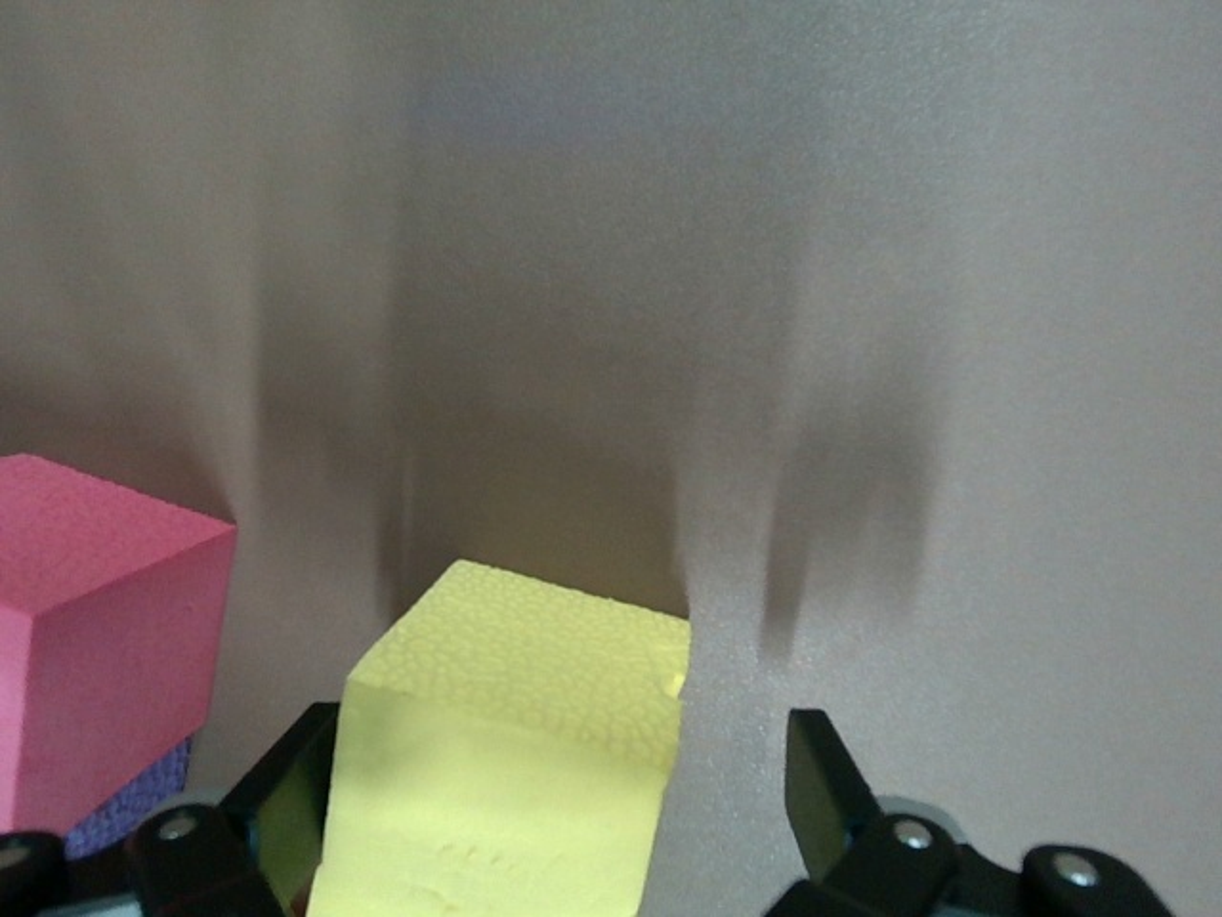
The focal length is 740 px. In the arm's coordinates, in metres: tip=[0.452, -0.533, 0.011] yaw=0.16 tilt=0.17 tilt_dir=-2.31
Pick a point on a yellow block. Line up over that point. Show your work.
Yellow block: pixel (506, 746)
Where the gripper would land: (570, 746)
Gap right in the image ≈ -0.002 m
Gap up in the image ≈ 0.025 m
Image right, in the arm's axes = (cos(yaw), sin(yaw)) = (cos(0.16), sin(0.16)) = (0.987, 0.159)
Image up, in the arm's axes = (-sin(yaw), cos(yaw)) = (-0.159, 0.987)
Move = gap right × image right + gap up × image up = -0.002 × (0.987, 0.159) + 0.025 × (-0.159, 0.987) = (-0.006, 0.024) m
New position = tip + move = (0.452, -0.533) + (-0.006, 0.024) = (0.446, -0.509) m
Distance to move = √((-0.006)² + 0.024²) = 0.025 m
Lined up already (within 0.02 m)? 0.025 ≥ 0.02, so no
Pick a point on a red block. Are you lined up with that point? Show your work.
Red block: pixel (111, 572)
Where the gripper would land: (570, 746)
Gap right in the image ≈ -0.092 m
Gap up in the image ≈ 0.044 m
Image right, in the arm's axes = (cos(yaw), sin(yaw)) = (cos(0.16), sin(0.16)) = (0.987, 0.159)
Image up, in the arm's axes = (-sin(yaw), cos(yaw)) = (-0.159, 0.987)
Move = gap right × image right + gap up × image up = -0.092 × (0.987, 0.159) + 0.044 × (-0.159, 0.987) = (-0.098, 0.029) m
New position = tip + move = (0.452, -0.533) + (-0.098, 0.029) = (0.354, -0.504) m
Distance to move = √((-0.098)² + 0.029²) = 0.102 m
Lined up (within 0.02 m)? 0.102 ≥ 0.02, so no
